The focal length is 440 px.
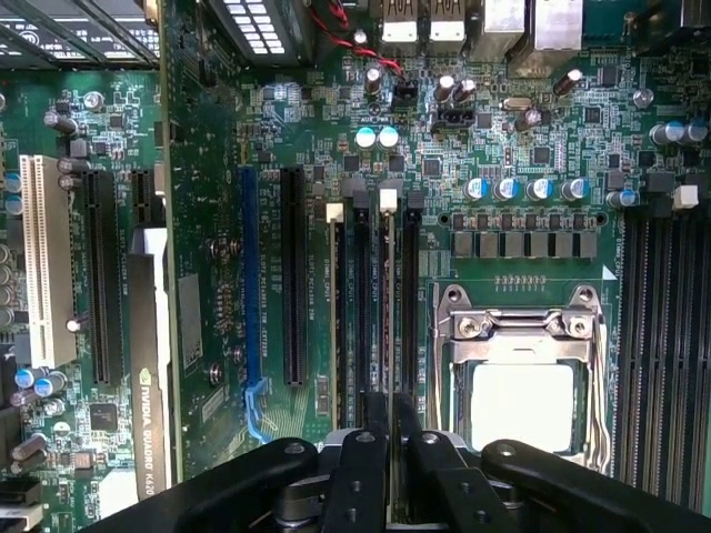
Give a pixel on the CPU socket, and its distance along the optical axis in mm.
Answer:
(519, 390), 183 mm

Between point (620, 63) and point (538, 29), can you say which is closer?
point (538, 29)

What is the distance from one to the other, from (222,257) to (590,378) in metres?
0.158

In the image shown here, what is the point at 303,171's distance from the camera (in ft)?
0.594

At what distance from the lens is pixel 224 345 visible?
0.155 metres

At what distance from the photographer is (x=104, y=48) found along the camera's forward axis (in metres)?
0.164

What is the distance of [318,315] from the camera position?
188 mm

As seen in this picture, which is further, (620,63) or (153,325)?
(620,63)

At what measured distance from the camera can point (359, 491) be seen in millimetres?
84

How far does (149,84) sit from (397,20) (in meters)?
0.105

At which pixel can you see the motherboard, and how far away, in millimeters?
[533, 144], 181 millimeters

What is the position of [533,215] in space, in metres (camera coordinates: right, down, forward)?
(0.075, -0.023, 0.182)

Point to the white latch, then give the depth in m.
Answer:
[386,201], 0.165 m

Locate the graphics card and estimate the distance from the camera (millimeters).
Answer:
(151, 366), 119 millimeters

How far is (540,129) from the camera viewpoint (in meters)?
0.181

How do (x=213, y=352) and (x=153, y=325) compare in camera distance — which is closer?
(x=153, y=325)

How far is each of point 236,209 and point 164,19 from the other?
6.9cm

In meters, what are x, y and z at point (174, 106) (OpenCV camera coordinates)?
(-0.048, -0.044, 0.116)

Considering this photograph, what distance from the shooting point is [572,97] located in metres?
0.180

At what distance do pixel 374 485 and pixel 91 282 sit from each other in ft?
0.498

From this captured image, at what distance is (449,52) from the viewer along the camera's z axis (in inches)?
6.87
